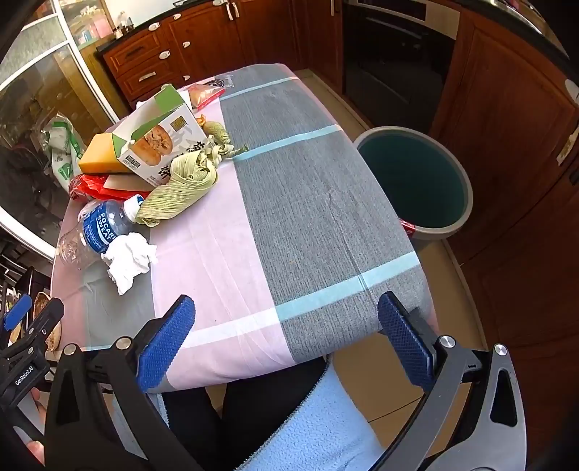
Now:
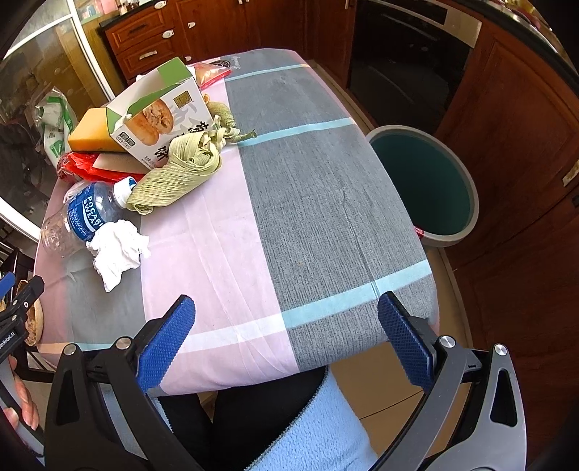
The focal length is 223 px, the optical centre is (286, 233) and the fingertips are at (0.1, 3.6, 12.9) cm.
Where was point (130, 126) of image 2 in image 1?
[134, 150]
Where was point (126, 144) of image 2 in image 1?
[132, 166]
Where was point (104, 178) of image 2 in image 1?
[114, 196]
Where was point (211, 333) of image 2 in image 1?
[214, 328]
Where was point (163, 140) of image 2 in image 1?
[165, 160]
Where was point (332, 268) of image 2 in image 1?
[321, 264]
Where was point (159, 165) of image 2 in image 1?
[163, 183]
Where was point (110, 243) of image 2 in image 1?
[122, 253]
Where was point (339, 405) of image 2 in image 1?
[339, 400]
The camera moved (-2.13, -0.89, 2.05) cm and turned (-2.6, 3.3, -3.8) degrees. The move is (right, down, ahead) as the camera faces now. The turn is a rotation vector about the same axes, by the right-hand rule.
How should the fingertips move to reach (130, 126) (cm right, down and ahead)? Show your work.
In image 1: (134, 150)
Lens distortion: too large to triangulate
Depth by eye: about 15.1 cm
Right of the camera: about -14.5 cm
Down from the camera: about -9.9 cm
Offset = (right, down, depth) - fingertips = (-14.5, -9.9, 15.1) - (0.1, 3.6, 12.9) = (-14.6, -13.5, 2.2) cm
If I closed now, would that point be between the fingertips? no
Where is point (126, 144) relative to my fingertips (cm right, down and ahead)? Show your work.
In image 1: (132, 166)
Lens distortion: too large to triangulate
Depth by eye: about 16.5 cm
Right of the camera: about -15.8 cm
Down from the camera: about -8.8 cm
Offset = (right, down, depth) - fingertips = (-15.8, -8.8, 16.5) - (0.1, 3.6, 12.9) = (-15.9, -12.4, 3.6) cm
If I closed now, would that point be between the fingertips? no
